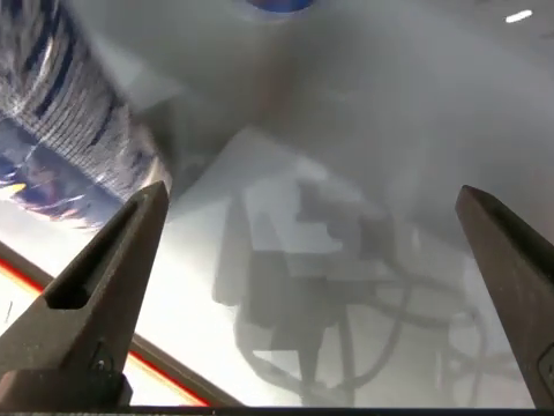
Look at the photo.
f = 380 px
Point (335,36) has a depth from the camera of 0.29 m.
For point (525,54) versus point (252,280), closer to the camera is point (252,280).
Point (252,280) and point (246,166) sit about 0.07 m from each other.
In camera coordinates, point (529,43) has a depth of 0.26 m.
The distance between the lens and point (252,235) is 0.23 m.
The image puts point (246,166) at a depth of 0.25 m.
